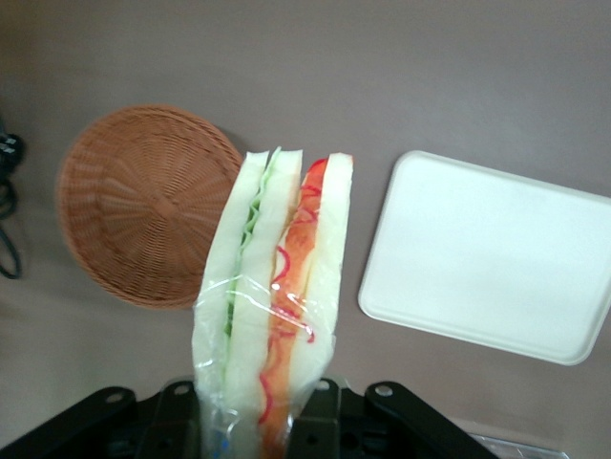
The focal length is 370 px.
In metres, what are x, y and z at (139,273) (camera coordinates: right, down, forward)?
(-0.265, 0.062, 0.582)

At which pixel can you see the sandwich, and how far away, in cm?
(272,306), 11.7 cm

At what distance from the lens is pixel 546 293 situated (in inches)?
22.76

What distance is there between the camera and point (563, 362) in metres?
0.597

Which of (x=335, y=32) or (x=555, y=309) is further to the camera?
(x=555, y=309)

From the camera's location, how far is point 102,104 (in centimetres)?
55.6

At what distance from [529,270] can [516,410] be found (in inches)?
9.59

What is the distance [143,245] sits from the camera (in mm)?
582

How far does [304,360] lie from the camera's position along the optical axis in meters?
0.112

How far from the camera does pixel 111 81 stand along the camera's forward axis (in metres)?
0.550

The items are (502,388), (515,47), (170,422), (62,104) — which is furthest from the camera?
(502,388)

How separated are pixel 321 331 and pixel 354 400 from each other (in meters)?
0.025

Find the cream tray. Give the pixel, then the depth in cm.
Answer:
[492,252], 57.0 cm

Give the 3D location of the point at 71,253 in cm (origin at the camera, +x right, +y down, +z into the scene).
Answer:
(-38.8, 3.2, 60.2)

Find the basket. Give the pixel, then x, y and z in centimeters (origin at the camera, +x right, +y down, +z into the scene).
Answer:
[135, 205], at (-26.8, -4.5, 57.1)

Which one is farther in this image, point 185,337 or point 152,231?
point 185,337

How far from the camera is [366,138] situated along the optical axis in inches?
21.67

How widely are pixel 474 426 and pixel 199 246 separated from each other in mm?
551

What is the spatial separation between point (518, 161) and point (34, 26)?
739mm

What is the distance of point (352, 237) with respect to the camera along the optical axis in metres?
0.579
